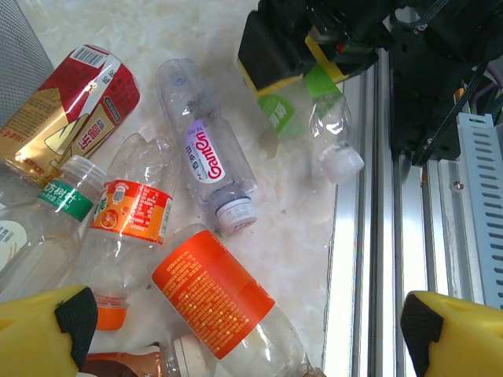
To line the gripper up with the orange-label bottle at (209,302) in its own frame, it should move 0.026 m to the left and 0.085 m down.
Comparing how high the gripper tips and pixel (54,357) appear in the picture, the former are higher.
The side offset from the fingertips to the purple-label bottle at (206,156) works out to 0.036 m to the left.
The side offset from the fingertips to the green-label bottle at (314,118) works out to 0.053 m to the right.
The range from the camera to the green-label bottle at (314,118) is 0.250 m.
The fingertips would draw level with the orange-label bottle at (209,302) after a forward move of 0.083 m.
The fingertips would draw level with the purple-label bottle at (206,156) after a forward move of 0.176 m.
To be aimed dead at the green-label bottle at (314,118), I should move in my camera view up.
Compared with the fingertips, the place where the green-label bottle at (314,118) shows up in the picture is higher.
